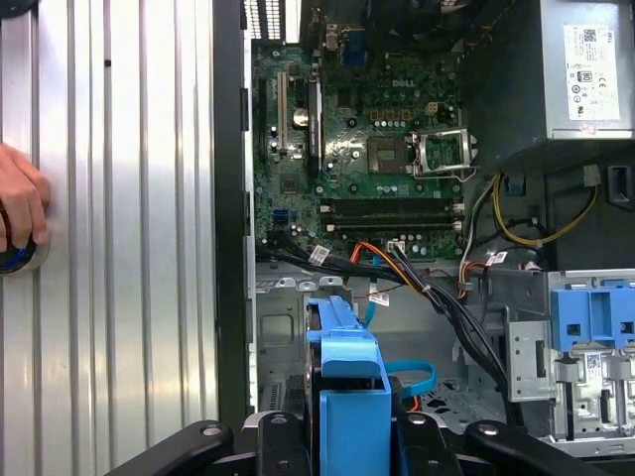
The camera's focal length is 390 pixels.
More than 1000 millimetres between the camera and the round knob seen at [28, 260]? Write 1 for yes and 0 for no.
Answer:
0
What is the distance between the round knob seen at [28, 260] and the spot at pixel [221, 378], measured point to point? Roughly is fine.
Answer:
290 millimetres
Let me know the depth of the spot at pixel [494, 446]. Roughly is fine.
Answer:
105 millimetres
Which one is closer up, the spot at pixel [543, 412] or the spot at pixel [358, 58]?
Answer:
the spot at pixel [543, 412]
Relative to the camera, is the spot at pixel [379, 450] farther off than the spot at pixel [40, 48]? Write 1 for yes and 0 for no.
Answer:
0
